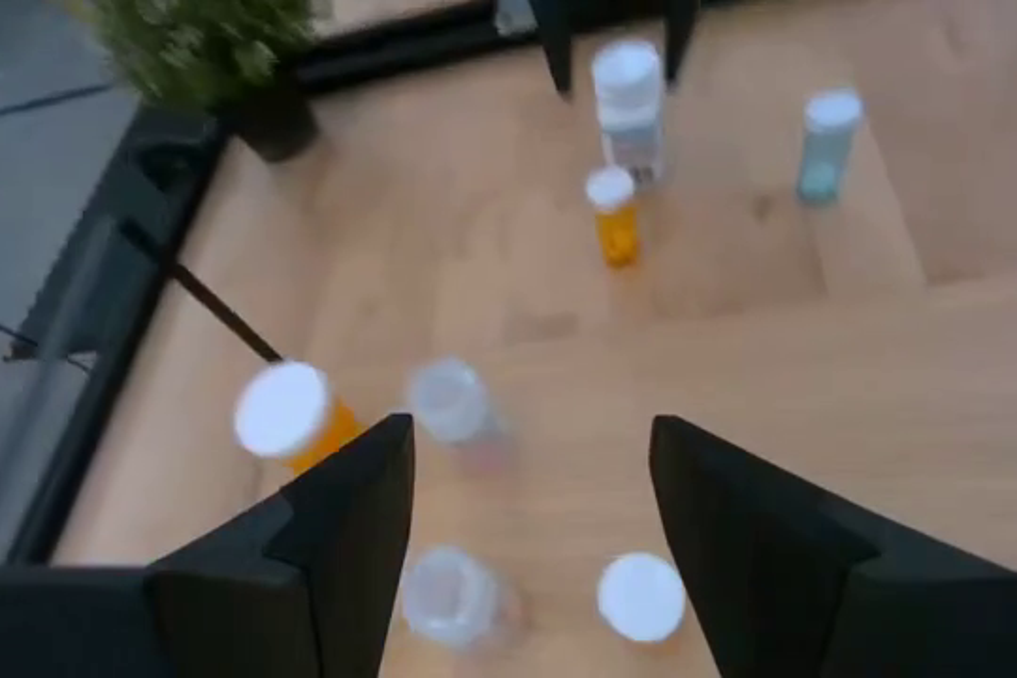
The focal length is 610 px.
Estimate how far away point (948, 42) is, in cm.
39.6
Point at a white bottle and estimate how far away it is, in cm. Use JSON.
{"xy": [628, 64], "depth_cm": 34.9}
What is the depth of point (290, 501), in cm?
7.3
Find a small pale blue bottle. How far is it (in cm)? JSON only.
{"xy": [837, 106], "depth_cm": 31.7}
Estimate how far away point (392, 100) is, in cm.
55.2
